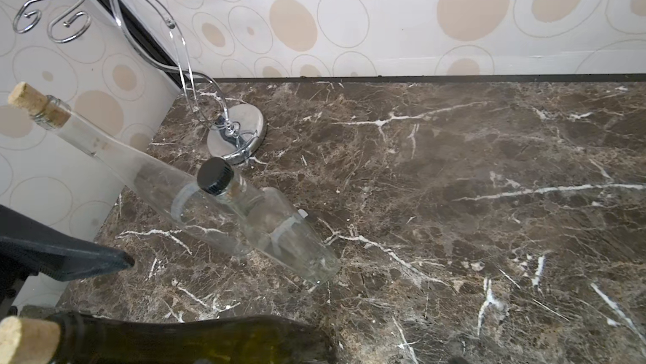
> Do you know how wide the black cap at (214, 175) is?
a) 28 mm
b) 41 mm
a)
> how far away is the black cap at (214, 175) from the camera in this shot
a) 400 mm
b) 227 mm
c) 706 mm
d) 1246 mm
b)
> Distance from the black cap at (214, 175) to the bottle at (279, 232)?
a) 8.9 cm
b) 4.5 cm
a)
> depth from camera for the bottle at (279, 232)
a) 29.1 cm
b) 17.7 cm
a)
